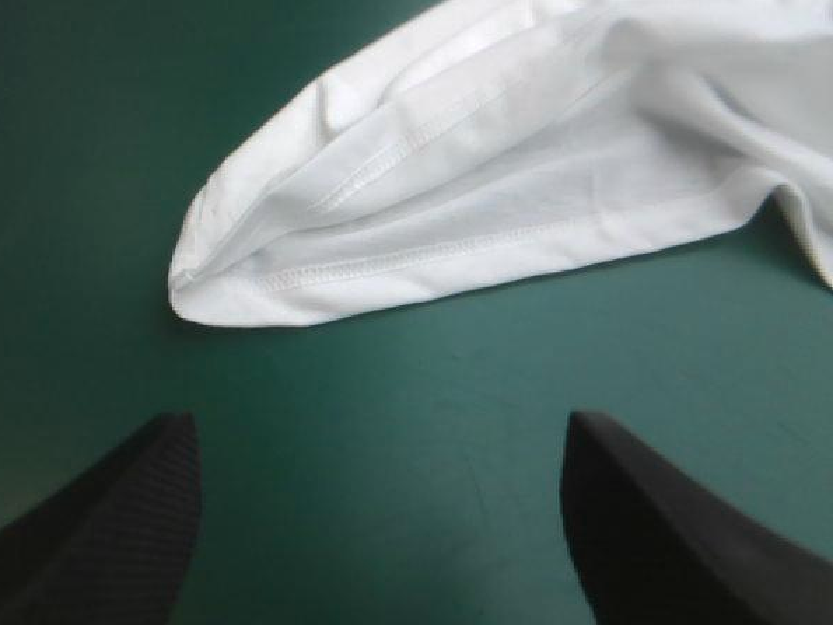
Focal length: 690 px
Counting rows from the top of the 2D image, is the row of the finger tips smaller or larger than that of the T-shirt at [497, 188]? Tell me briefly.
The row number is larger for the finger tips.
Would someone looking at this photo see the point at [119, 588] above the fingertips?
No.
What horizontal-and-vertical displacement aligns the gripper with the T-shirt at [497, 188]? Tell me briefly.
Translate 4.2 cm right and 1.5 cm up.
